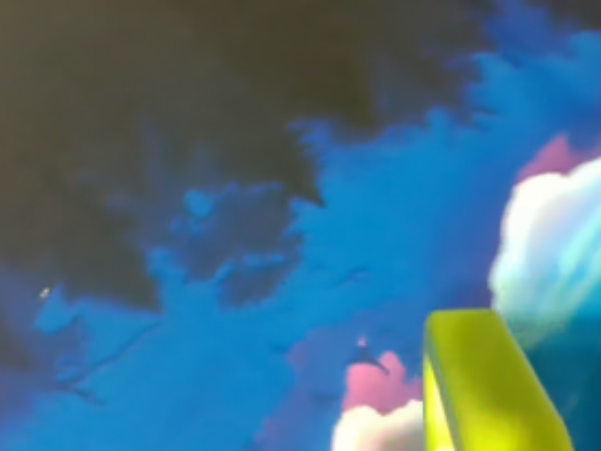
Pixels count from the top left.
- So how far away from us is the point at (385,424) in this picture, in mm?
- 488 millimeters
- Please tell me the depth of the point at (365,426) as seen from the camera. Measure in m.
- 0.487 meters
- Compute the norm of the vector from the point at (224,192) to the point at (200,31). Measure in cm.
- 8.2 centimeters
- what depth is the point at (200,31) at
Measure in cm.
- 50.0 centimeters
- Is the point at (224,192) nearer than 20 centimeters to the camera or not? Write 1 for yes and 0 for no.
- 0
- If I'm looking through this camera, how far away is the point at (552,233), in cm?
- 50.3 centimeters
